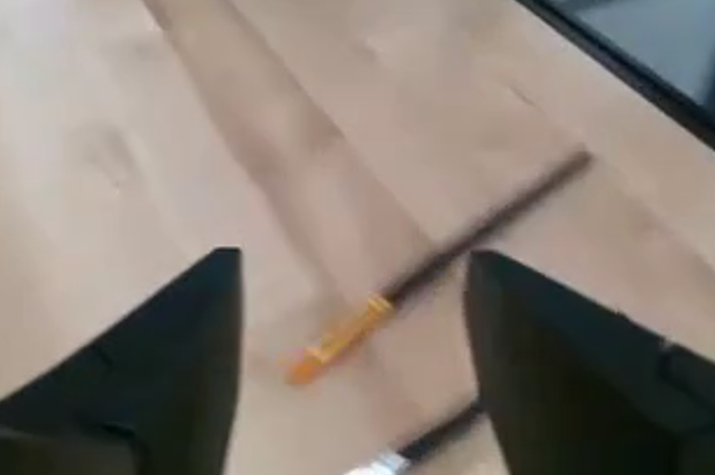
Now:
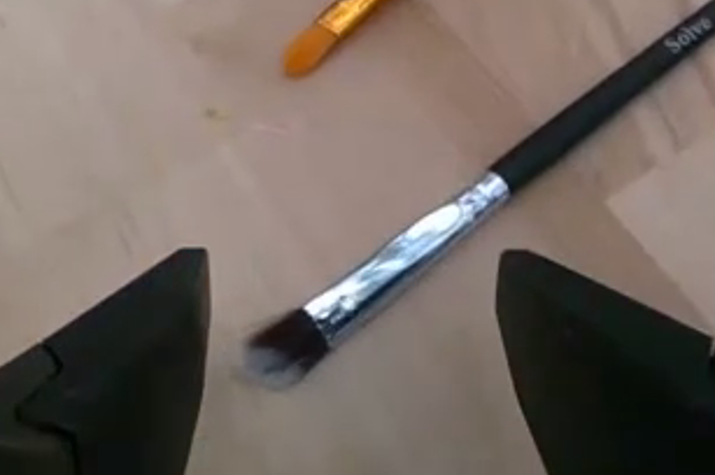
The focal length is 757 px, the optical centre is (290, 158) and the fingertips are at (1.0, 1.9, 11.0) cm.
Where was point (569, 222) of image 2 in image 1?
out of view
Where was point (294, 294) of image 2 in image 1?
out of view
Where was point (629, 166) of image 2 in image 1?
[479, 456]
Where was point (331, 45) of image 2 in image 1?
[319, 369]
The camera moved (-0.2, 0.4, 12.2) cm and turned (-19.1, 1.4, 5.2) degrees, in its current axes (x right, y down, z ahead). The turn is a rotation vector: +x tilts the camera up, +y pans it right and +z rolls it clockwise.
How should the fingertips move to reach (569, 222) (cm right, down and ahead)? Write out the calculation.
Match in image 1: out of view, so can't triangulate
Estimated depth: about 13.2 cm
Right of the camera = (x - centre x) * depth / focal length = (569 - 290) * 13.2 / 757 = 4.9 cm
Down from the camera = (y - centre y) * depth / focal length = (222 - 158) * 13.2 / 757 = 1.1 cm
Offset = (right, down, depth) - fingertips = (4.9, 1.1, 13.2) - (1.0, 1.9, 11.0) = (3.9, -0.8, 2.2) cm
Would the fingertips close on that exact spot? no
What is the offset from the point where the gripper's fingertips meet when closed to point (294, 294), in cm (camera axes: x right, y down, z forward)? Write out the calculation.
Match in image 1: out of view, so can't triangulate
Estimated depth: about 12.6 cm
Right of the camera = (x - centre x) * depth / focal length = (294 - 290) * 12.6 / 757 = 0.1 cm
Down from the camera = (y - centre y) * depth / focal length = (294 - 158) * 12.6 / 757 = 2.3 cm
Offset = (right, down, depth) - fingertips = (0.1, 2.3, 12.6) - (1.0, 1.9, 11.0) = (-0.9, 0.4, 1.6) cm
Would the fingertips close on that exact spot? maybe
